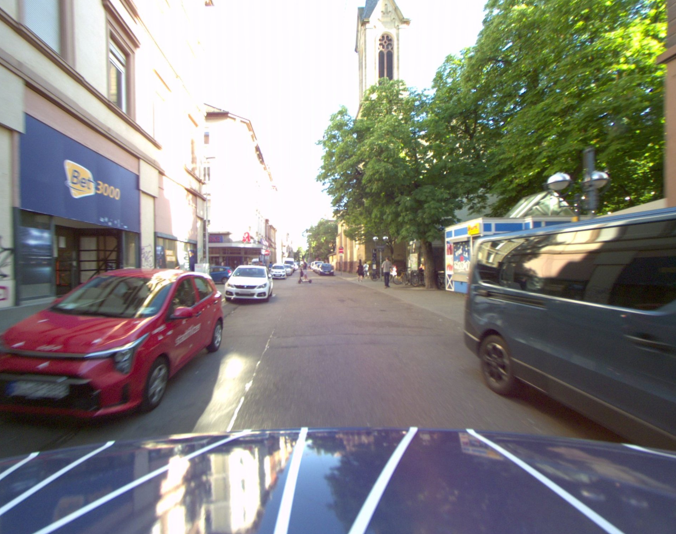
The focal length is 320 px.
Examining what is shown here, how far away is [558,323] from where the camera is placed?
3.06m

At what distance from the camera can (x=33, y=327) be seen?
3.22 metres

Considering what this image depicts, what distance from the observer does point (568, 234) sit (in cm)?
1077

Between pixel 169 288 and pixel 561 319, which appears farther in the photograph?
pixel 169 288

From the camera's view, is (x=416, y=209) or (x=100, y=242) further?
(x=416, y=209)

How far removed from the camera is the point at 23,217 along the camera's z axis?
18.0ft

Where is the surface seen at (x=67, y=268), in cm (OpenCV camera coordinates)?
(-892, 6, 972)

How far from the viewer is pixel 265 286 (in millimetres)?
12905

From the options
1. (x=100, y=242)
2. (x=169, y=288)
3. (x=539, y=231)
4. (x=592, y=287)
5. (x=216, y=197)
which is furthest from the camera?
(x=216, y=197)

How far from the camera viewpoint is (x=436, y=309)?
38.9 feet

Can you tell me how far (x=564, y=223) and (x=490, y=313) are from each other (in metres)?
10.7

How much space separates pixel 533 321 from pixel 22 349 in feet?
16.3

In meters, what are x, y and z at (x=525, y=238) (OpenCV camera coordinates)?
(6.89, -1.08, 12.94)

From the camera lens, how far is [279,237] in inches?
2877

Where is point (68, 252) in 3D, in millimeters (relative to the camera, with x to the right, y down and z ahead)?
(-7758, -420, 8475)

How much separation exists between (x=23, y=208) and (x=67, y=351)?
4.64 m

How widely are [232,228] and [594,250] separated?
1118 inches

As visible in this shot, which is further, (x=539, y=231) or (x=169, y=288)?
(x=539, y=231)

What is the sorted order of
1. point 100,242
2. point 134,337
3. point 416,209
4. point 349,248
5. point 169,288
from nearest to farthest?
1. point 134,337
2. point 169,288
3. point 100,242
4. point 416,209
5. point 349,248

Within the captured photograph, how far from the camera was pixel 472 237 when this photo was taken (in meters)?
13.4

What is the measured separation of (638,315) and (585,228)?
842 cm

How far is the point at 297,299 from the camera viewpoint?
14331 mm

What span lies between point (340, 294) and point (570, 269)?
13.6m
